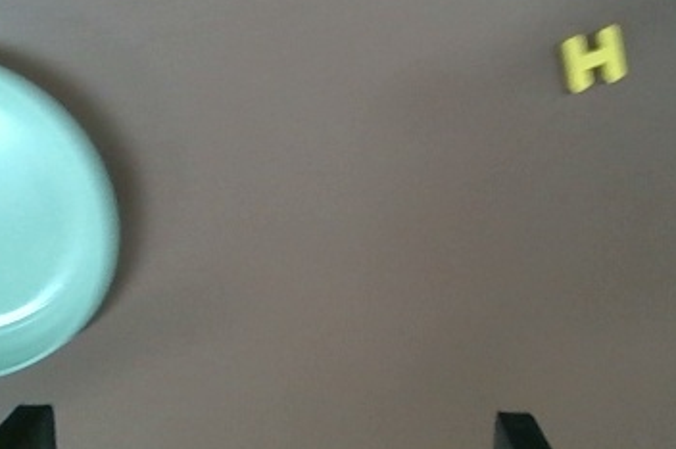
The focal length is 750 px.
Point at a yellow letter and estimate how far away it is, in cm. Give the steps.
Location: (579, 58)
Edges: (565, 68), (622, 50)
Apparent size = sqrt((622 - 565)^2 + (68 - 50)^2) = 60 px
Actual size ≈ 3.4 cm
Distance = focal length * actual size / apparent size = 750 * 3.4 / 60 = 42.5 cm
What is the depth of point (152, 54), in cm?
42.3
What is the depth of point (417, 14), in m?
0.423
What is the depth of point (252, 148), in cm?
44.0
